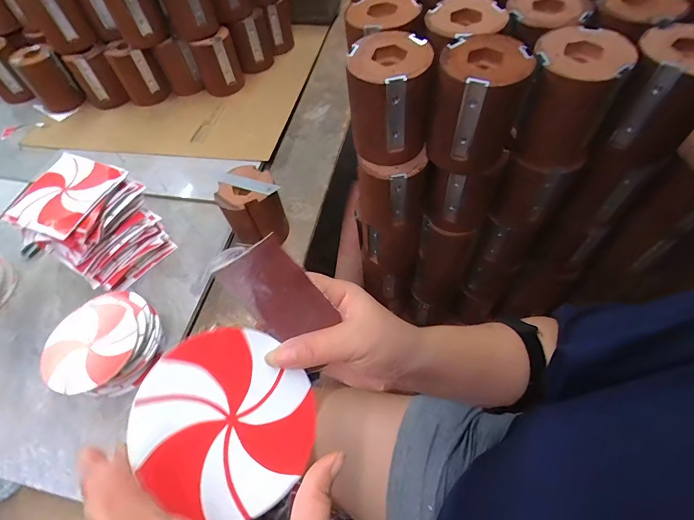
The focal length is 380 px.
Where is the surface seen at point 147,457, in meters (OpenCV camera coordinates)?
(-0.098, 0.097, 0.186)

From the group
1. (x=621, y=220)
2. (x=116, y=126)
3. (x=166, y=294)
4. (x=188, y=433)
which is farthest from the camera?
(x=116, y=126)

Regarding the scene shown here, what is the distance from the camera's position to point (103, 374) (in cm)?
39.4

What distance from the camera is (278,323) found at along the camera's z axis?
0.23 m

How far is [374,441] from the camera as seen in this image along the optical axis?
1.550ft

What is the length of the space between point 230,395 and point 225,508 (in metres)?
0.06

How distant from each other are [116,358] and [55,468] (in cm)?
13.0

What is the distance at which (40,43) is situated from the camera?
738 millimetres

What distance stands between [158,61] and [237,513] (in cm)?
77.6

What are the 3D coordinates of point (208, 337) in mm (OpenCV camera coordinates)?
(-81, 45, 222)

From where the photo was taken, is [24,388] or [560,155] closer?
[560,155]

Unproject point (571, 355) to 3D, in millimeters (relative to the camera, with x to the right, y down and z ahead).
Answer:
(157, 67, 265)

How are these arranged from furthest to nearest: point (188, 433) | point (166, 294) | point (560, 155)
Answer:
point (166, 294)
point (560, 155)
point (188, 433)

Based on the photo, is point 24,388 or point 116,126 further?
point 116,126

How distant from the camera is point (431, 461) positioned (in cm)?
43.1

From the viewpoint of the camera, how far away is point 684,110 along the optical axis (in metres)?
0.33

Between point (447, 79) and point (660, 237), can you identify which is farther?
point (660, 237)

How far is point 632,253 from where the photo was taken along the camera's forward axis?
480 millimetres

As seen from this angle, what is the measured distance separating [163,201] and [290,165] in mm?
213

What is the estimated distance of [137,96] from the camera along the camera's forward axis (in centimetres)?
74.2

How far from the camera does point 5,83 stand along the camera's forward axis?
0.76 meters

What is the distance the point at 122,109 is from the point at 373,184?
60.7cm

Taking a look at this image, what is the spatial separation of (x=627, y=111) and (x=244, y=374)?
386 mm
